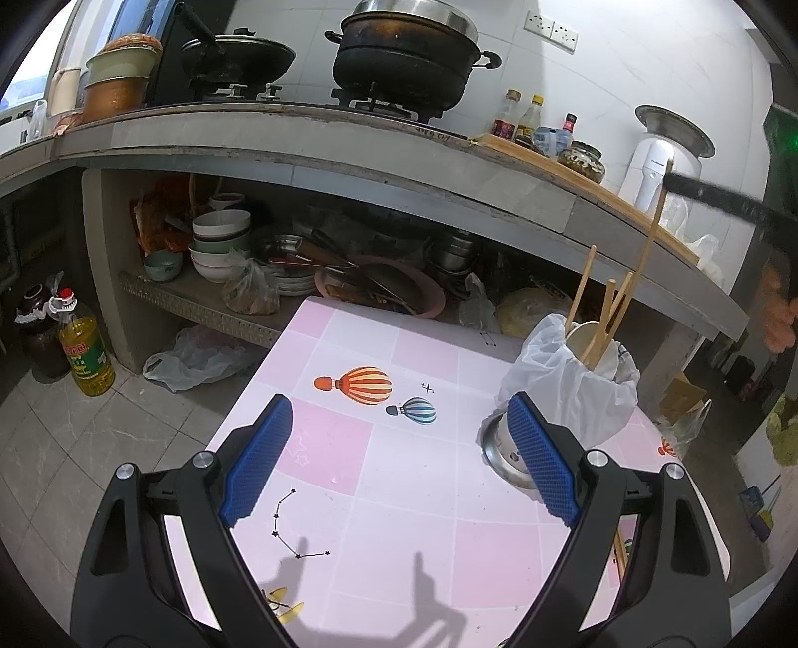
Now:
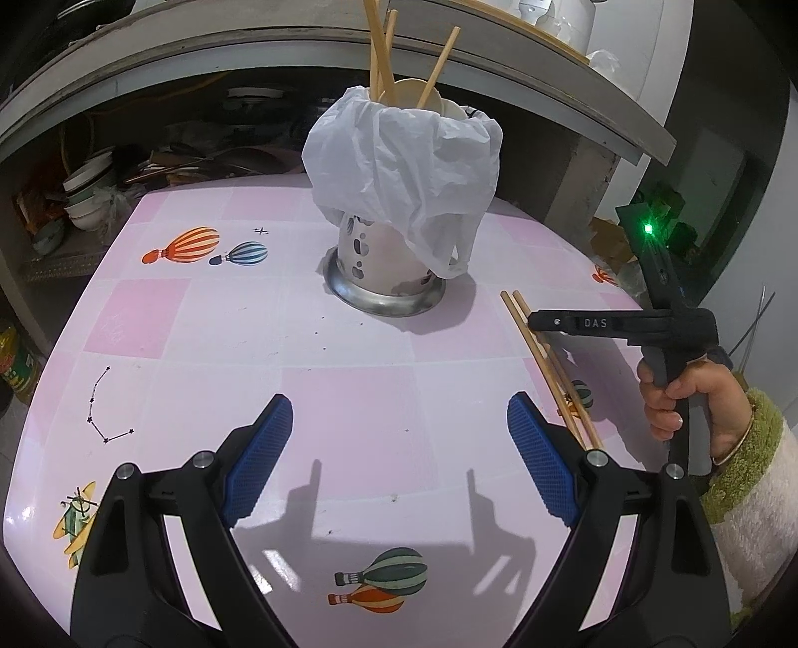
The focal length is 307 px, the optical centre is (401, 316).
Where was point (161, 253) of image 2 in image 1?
[334, 383]
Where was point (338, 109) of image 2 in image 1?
[544, 343]
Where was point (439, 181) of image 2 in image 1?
[603, 429]
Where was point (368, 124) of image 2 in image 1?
[570, 376]
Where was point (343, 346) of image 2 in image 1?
[496, 508]
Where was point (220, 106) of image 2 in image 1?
[365, 208]
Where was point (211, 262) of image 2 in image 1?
[387, 411]
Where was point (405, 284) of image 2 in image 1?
hidden
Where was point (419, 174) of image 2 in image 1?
[592, 422]
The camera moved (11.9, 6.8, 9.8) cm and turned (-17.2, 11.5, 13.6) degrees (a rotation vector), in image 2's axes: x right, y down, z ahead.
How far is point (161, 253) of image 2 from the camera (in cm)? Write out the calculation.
Same point in image 1: (334, 383)
Lens distortion: too large to triangulate
Estimated depth ≈ 25.5 cm
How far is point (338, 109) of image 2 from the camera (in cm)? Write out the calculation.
Same point in image 1: (544, 343)
Lens distortion: too large to triangulate
Estimated depth ≈ 18.1 cm
